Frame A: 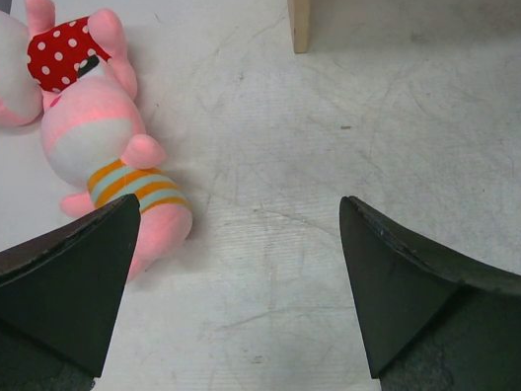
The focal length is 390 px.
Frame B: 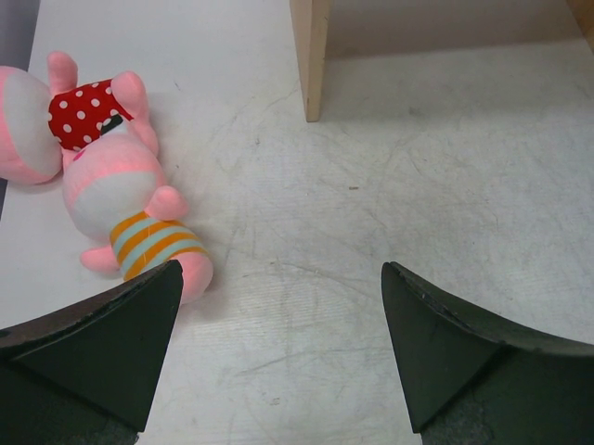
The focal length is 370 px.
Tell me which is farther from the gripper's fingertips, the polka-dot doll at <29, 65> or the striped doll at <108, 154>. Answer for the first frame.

The polka-dot doll.

